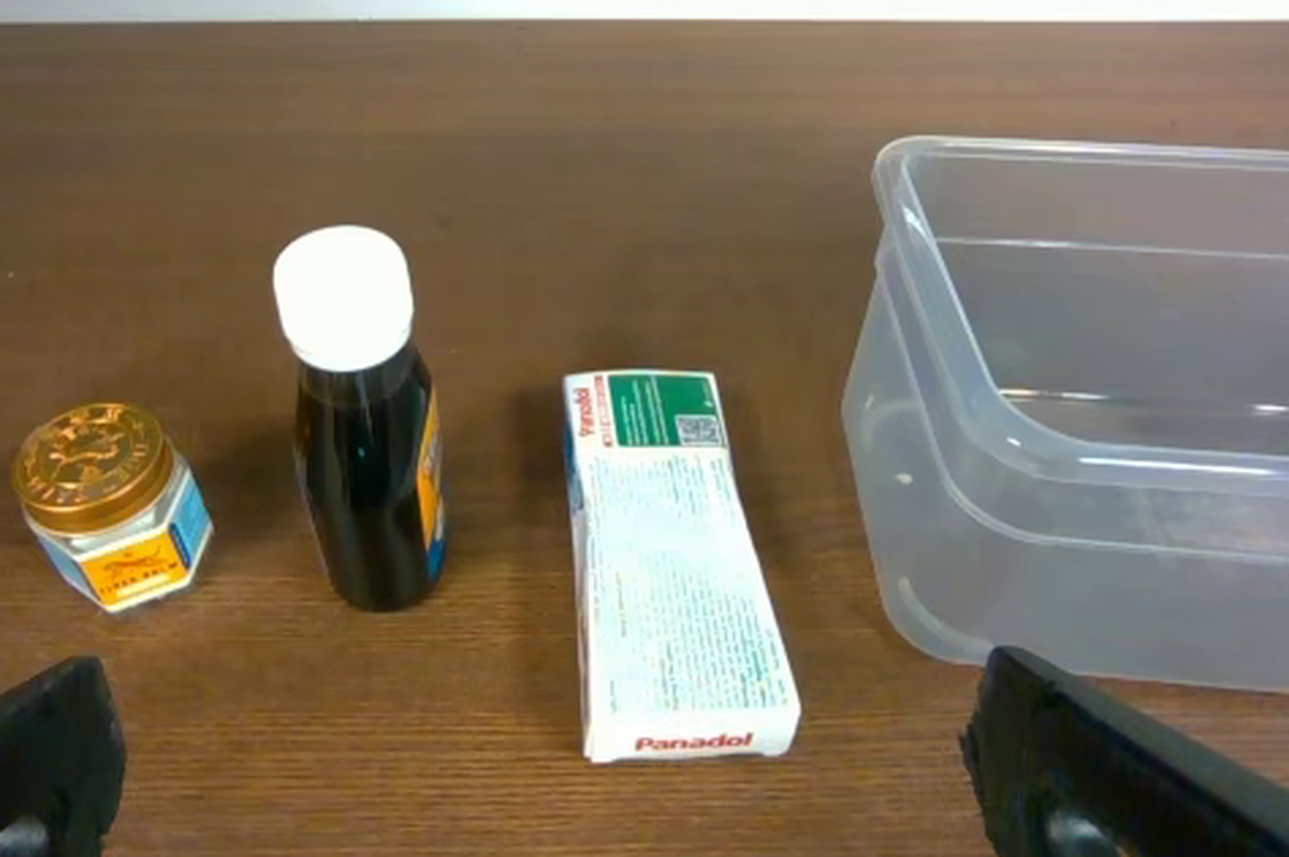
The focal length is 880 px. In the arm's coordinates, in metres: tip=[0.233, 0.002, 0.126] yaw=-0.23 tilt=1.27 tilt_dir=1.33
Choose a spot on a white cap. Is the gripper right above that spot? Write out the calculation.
White cap: pixel (343, 280)
Spot straight below the gripper: below the image
Offset right in the image ≈ -0.046 m
Offset up in the image ≈ 0.113 m
Image right, in the arm's axes = (cos(yaw), sin(yaw)) = (cos(-0.23), sin(-0.23)) = (0.974, -0.228)
Image up, in the arm's axes = (-sin(yaw), cos(yaw)) = (0.228, 0.974)
Move = offset right × image right + offset up × image up = -0.046 × (0.974, -0.228) + 0.113 × (0.228, 0.974) = (-0.019, 0.121) m
Target = tip + move = (0.233, 0.002) + (-0.019, 0.121) = (0.214, 0.123) m
Length of the move = √((-0.019)² + 0.121²) = 0.122 m
Lined up (within 0.02 m)? 0.122 ≥ 0.02, so no
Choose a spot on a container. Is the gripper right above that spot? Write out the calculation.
Container: pixel (1132, 389)
Spot straight below the gripper: below the image
Offset right in the image ≈ 0.217 m
Offset up in the image ≈ 0.189 m
Image right, in the arm's axes = (cos(yaw), sin(yaw)) = (cos(-0.23), sin(-0.23)) = (0.974, -0.228)
Image up, in the arm's axes = (-sin(yaw), cos(yaw)) = (0.228, 0.974)
Move = offset right × image right + offset up × image up = 0.217 × (0.974, -0.228) + 0.189 × (0.228, 0.974) = (0.254, 0.135) m
Target = tip + move = (0.233, 0.002) + (0.254, 0.135) = (0.487, 0.137) m
Length of the move = √(0.254² + 0.135²) = 0.288 m
Lined up (within 0.02 m)? 0.288 ≥ 0.02, so no
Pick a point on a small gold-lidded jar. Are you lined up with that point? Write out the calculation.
Small gold-lidded jar: pixel (112, 508)
Spot straight below the gripper: below the image
Offset right in the image ≈ -0.113 m
Offset up in the image ≈ 0.098 m
Image right, in the arm's axes = (cos(yaw), sin(yaw)) = (cos(-0.23), sin(-0.23)) = (0.974, -0.228)
Image up, in the arm's axes = (-sin(yaw), cos(yaw)) = (0.228, 0.974)
Move = offset right × image right + offset up × image up = -0.113 × (0.974, -0.228) + 0.098 × (0.228, 0.974) = (-0.088, 0.121) m
Target = tip + move = (0.233, 0.002) + (-0.088, 0.121) = (0.145, 0.123) m
Length of the move = √((-0.088)² + 0.121²) = 0.150 m
Lined up (within 0.02 m)? 0.150 ≥ 0.02, so no
